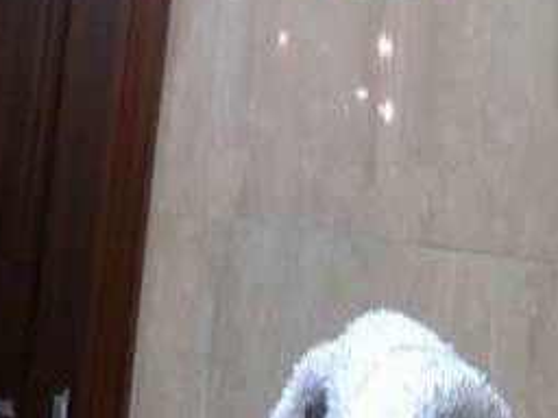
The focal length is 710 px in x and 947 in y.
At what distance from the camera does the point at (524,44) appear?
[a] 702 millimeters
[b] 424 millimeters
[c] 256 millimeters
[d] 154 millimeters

a

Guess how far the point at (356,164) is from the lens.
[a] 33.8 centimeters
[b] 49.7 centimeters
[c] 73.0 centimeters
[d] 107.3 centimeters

c

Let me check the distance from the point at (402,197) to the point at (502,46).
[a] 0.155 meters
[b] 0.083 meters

a

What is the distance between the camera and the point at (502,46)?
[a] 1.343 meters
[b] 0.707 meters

b

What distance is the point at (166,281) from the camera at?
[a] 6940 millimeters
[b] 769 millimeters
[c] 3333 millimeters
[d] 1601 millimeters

b

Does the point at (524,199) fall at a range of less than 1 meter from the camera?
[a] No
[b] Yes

b

